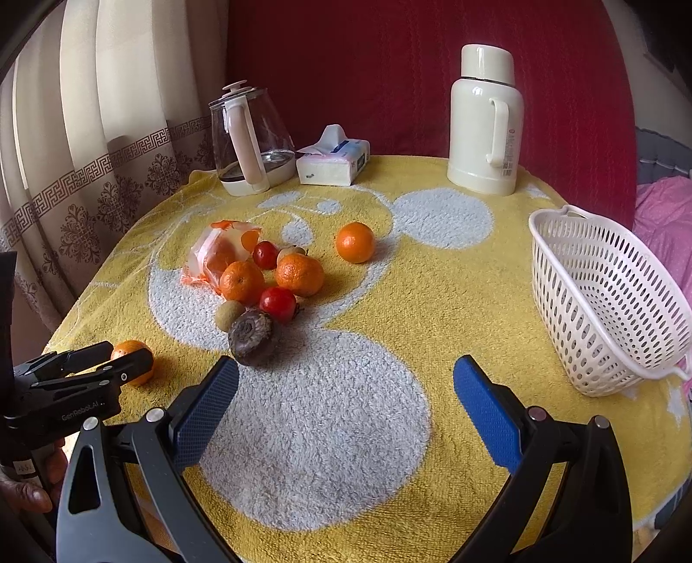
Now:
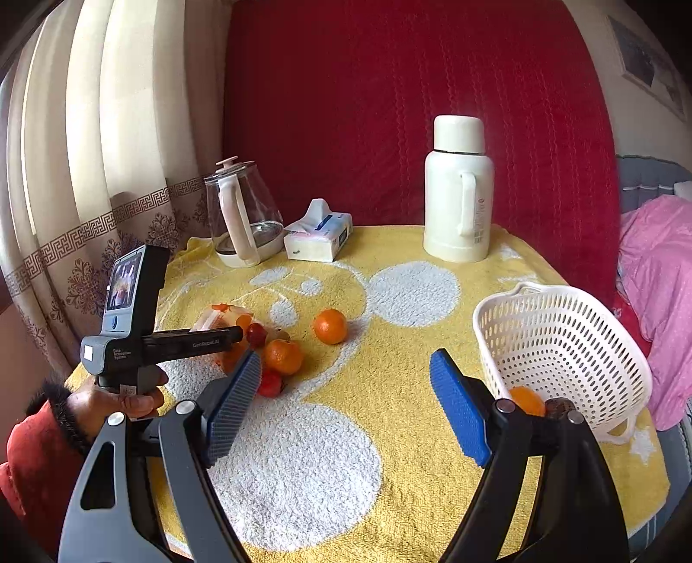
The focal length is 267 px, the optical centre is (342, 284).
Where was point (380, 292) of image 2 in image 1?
[407, 213]
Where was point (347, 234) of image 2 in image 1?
[365, 160]
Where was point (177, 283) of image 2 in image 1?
[177, 216]
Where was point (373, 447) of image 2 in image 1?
[417, 384]
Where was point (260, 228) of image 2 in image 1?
[269, 157]
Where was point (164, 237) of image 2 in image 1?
[164, 178]
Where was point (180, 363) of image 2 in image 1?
[176, 294]
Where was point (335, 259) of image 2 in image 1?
[353, 183]
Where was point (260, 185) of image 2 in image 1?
[270, 109]
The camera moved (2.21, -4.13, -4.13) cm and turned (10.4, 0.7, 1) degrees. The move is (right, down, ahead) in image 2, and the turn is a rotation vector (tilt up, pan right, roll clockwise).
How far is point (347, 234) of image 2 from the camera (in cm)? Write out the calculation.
Same point in image 1: (365, 160)
Lens distortion: too large to triangulate
Depth by eye ≈ 52.9 cm
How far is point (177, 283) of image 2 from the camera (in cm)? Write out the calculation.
Same point in image 1: (177, 216)
Lens distortion: too large to triangulate
Depth by eye ≈ 45.4 cm
